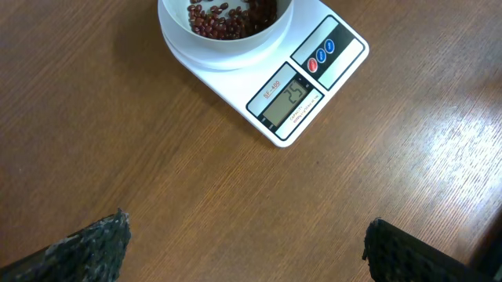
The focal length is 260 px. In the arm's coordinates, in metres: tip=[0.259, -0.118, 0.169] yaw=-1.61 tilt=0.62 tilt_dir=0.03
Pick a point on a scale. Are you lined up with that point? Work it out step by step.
Scale: pixel (234, 82)
Where the gripper would land if lowered straight down: (259, 201)
Gap right in the image: about -0.025 m
Gap up in the image: about 0.124 m
Image right, in the arm's axes = (cos(yaw), sin(yaw)) = (cos(-1.61), sin(-1.61)) = (-0.039, -0.999)
Image up, in the arm's axes = (-sin(yaw), cos(yaw)) = (0.999, -0.039)
Move = gap right * image right + gap up * image up = -0.025 * (-0.039, -0.999) + 0.124 * (0.999, -0.039) = (0.125, 0.020) m
New position = tip + move = (0.259, -0.118) + (0.125, 0.020) = (0.384, -0.098) m
Distance to move = sqrt(0.125^2 + 0.020^2) = 0.127 m
Lined up (within 0.02 m)? 0.127 >= 0.02, so no
